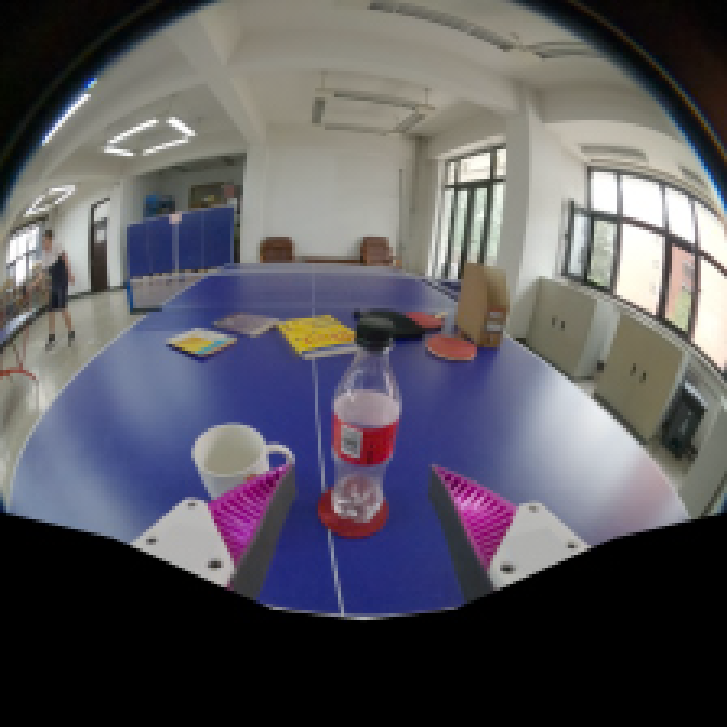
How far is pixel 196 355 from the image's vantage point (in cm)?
67.0

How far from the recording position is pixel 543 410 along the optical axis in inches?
22.16

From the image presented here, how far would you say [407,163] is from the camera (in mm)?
5338

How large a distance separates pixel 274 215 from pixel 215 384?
237.06 inches

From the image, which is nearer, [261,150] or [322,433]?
[322,433]

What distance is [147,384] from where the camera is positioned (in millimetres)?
518

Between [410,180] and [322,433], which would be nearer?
[322,433]

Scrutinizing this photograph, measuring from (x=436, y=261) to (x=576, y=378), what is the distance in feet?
13.990

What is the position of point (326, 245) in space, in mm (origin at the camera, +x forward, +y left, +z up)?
(5940, 844, 2625)

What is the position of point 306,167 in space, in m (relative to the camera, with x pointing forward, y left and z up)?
(4.972, 1.236, 4.219)

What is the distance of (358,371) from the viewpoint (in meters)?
0.228

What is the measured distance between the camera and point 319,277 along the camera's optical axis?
175.5cm

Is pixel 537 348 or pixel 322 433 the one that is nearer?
pixel 322 433

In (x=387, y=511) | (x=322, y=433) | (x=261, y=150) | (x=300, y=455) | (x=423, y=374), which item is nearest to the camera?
(x=387, y=511)

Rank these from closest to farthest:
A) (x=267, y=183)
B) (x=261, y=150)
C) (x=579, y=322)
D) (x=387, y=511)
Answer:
(x=387, y=511) → (x=579, y=322) → (x=261, y=150) → (x=267, y=183)

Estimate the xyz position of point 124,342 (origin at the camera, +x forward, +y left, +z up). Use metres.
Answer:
(0.702, 0.818, 0.069)

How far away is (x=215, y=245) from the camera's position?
5140 millimetres

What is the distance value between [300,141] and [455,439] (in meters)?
6.625

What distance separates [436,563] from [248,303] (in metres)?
1.150

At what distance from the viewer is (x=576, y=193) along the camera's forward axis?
240.6cm

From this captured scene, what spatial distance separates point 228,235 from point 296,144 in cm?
251.0

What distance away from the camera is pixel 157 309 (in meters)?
1.028

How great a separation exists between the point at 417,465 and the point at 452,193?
239.80 inches
